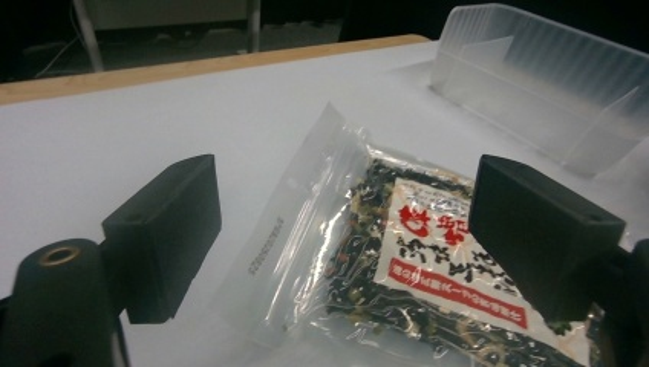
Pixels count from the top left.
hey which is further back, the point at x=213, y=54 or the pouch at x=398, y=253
the point at x=213, y=54
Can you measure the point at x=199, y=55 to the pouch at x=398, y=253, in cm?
around 191.6 centimetres
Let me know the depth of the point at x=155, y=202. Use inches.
around 2.9 inches
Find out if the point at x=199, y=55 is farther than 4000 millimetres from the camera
no
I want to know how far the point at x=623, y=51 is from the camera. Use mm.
around 361 millimetres
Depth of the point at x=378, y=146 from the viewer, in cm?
around 31.1 centimetres
